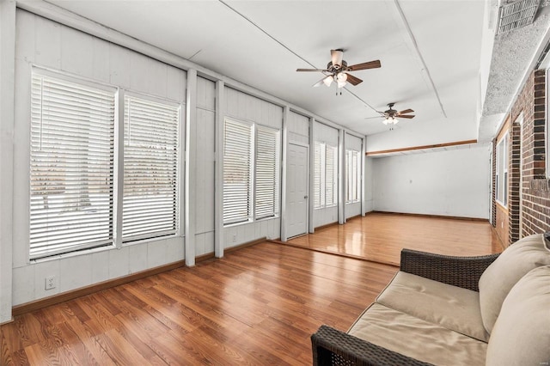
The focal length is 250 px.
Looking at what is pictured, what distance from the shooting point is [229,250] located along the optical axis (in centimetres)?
423

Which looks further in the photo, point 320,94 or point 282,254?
point 320,94

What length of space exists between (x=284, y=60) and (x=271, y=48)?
1.21 ft

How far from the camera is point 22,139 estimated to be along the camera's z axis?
2.31 m

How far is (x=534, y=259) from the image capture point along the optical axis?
1.20 meters

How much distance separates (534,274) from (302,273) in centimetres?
254

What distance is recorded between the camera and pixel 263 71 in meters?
3.92

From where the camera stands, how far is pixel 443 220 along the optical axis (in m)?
8.04

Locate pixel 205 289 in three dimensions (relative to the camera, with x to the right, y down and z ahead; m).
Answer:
(-0.78, 1.20, 2.84)

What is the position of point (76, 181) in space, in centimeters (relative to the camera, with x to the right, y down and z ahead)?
(-209, -1, 265)

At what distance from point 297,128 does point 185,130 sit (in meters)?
2.82

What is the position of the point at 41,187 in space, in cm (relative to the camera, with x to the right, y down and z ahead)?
(-226, 5, 243)

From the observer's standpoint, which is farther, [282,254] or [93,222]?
[282,254]

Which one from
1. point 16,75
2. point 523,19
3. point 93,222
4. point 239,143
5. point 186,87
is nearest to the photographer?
point 523,19

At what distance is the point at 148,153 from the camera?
3.22m

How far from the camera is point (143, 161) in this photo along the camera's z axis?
3.18 metres

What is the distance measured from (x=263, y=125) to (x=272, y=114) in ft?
1.27

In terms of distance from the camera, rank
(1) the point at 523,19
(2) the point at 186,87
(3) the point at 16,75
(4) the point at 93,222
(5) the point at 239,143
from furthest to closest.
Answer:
(5) the point at 239,143, (2) the point at 186,87, (4) the point at 93,222, (3) the point at 16,75, (1) the point at 523,19

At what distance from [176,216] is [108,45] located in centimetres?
221

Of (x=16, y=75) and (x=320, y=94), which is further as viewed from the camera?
(x=320, y=94)

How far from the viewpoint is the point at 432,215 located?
8.69 m

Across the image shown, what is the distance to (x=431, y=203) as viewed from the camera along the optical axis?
343 inches

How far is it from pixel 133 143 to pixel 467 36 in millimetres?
4425
